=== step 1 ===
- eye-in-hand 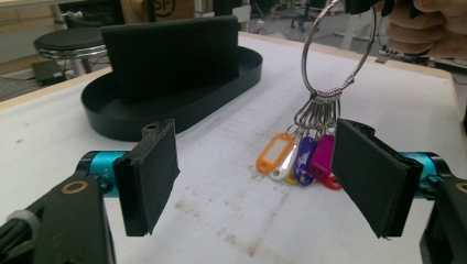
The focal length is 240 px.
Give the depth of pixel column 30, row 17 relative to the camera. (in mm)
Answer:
It's about 1408 millimeters away.
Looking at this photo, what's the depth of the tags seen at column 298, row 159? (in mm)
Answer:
Its depth is about 226 millimeters.
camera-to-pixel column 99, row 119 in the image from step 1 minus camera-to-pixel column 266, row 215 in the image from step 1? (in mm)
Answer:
62 millimeters behind.
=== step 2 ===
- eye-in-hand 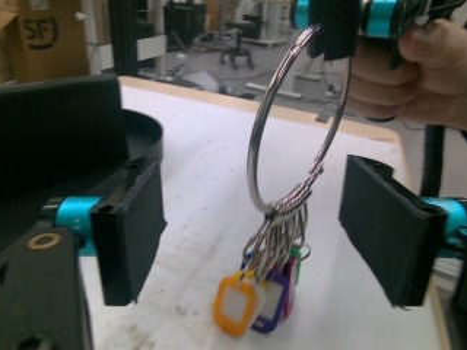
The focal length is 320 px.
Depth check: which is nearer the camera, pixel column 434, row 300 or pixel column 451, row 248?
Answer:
It's pixel column 451, row 248.
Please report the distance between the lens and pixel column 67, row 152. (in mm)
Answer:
Maybe 311 millimeters.
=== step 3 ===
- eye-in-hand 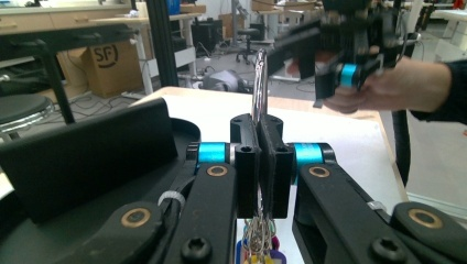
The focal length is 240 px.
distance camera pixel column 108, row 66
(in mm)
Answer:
Pixel column 108, row 66 sits about 2279 millimeters away.
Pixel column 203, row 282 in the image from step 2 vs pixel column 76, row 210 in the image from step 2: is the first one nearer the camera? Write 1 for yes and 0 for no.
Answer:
0
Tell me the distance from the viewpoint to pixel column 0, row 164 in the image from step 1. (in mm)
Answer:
I'd estimate 234 millimeters.
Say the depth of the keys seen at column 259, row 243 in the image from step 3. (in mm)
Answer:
101 millimeters or so.
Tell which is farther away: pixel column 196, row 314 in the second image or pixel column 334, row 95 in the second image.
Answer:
Pixel column 334, row 95 in the second image is further away.
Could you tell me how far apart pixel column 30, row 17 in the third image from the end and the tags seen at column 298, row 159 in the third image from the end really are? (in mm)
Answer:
My estimate is 1870 millimeters.
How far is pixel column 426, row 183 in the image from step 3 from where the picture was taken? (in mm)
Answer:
Maybe 1251 millimeters.
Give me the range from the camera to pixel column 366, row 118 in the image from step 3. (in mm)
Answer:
Its depth is about 506 millimeters.
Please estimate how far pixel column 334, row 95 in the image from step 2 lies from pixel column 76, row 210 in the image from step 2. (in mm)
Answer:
My estimate is 2869 millimeters.
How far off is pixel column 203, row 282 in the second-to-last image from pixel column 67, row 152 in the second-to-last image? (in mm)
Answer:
Estimated: 193 millimeters.
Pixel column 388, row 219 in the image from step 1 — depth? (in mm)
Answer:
72 millimeters.
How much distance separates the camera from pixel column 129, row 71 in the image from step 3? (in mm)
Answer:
The depth is 2447 millimeters.
